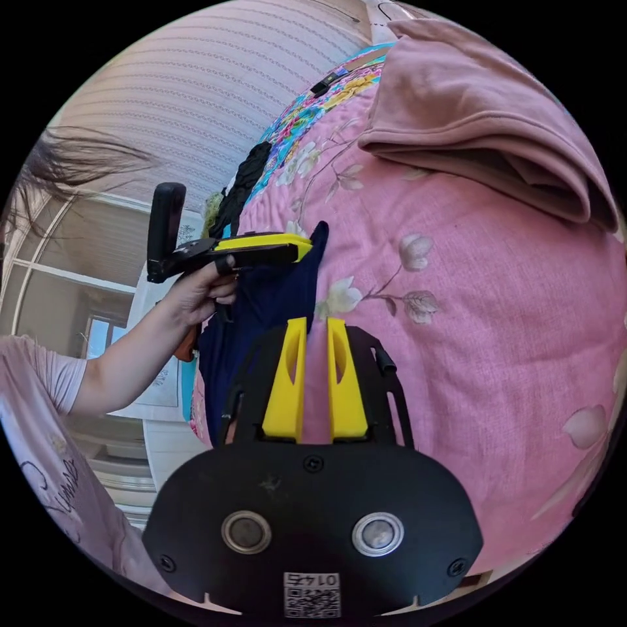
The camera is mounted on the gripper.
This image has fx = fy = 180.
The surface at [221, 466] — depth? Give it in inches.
1.6 inches

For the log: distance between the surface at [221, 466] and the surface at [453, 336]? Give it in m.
0.121 metres

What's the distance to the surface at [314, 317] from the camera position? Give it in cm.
17.4 centimetres

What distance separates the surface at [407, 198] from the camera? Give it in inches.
4.8 inches

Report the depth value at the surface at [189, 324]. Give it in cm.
20.2 centimetres

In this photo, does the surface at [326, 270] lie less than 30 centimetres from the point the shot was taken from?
yes

